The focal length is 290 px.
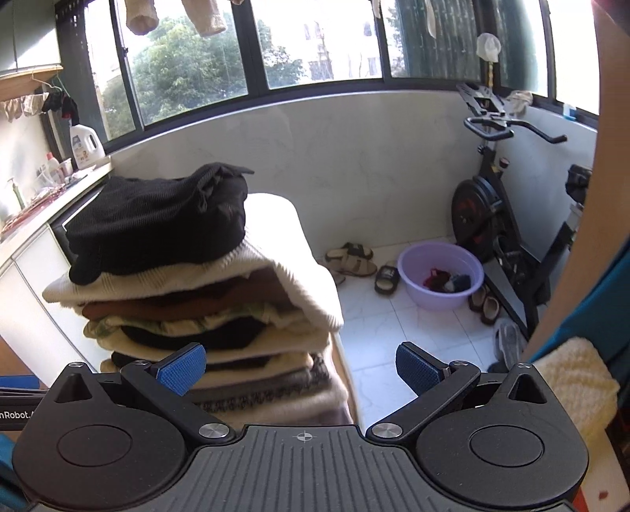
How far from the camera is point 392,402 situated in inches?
41.93

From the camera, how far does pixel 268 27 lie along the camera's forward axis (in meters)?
1.14

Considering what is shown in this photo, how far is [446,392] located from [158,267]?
396mm

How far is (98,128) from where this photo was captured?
1459 mm

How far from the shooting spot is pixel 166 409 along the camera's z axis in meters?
0.06

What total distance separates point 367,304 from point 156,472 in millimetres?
1512

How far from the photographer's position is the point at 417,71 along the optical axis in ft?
4.32

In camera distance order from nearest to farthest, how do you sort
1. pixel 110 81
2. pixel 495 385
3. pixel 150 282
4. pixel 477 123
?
1. pixel 495 385
2. pixel 150 282
3. pixel 477 123
4. pixel 110 81

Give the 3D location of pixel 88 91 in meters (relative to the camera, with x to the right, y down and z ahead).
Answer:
(-1.398, -1.218, 1.294)

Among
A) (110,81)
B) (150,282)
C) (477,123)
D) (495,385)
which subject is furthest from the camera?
(110,81)

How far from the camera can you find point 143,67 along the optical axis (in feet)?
4.06

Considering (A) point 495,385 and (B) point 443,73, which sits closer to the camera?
(A) point 495,385

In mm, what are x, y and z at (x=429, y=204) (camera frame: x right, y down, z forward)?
(828, -446, 1702)

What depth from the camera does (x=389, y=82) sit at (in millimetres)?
1339

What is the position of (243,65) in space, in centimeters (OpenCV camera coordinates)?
(-29.3, -111.3, 126.4)

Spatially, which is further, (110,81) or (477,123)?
(110,81)

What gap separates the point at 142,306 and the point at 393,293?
1.35 metres

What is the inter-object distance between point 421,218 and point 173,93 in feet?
5.62

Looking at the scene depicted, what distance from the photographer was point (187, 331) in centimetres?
41.5

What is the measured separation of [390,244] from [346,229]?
32.9 cm

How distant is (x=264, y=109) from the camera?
134.1 centimetres

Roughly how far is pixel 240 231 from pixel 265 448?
33.6cm
